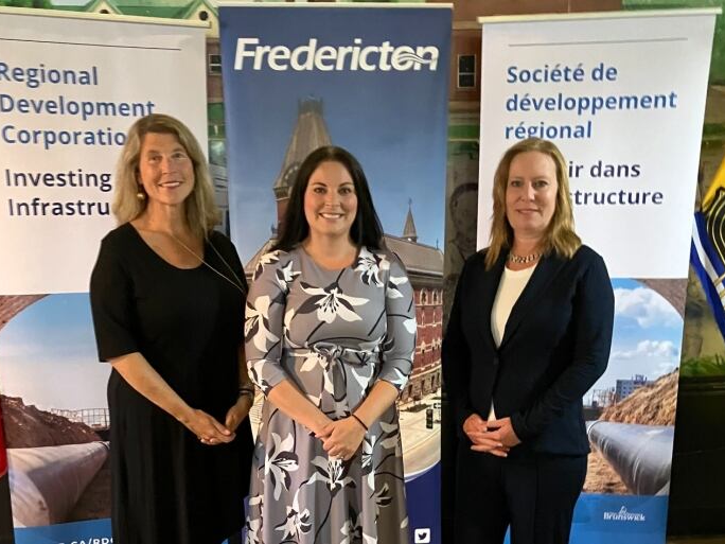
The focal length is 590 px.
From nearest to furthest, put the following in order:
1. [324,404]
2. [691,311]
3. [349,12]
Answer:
[324,404], [349,12], [691,311]

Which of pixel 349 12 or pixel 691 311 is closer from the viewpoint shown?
pixel 349 12

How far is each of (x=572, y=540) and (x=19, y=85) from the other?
2.95 m

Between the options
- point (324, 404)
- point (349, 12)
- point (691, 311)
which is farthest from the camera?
point (691, 311)

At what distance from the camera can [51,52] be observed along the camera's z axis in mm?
2157

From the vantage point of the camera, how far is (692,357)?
283 centimetres

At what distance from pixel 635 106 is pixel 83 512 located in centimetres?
284

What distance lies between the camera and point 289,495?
6.03ft

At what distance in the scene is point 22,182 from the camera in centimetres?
222

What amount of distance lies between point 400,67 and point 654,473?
2040mm

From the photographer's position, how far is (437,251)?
2408 mm

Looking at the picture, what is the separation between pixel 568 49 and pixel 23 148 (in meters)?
2.12

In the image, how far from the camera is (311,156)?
188 cm

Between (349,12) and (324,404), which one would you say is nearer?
(324,404)

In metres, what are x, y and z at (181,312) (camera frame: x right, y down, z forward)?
(-0.56, 0.13, 1.83)

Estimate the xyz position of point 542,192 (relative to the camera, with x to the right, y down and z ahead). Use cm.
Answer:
(59, -26, 192)

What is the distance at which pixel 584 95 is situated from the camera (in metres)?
2.32

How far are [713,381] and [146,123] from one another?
2764mm

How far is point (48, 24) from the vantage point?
2.14m

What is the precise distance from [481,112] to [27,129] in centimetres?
174

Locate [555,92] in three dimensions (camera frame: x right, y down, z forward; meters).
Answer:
(0.76, -0.70, 2.31)

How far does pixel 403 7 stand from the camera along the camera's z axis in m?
2.22

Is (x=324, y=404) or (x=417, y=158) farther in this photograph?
(x=417, y=158)
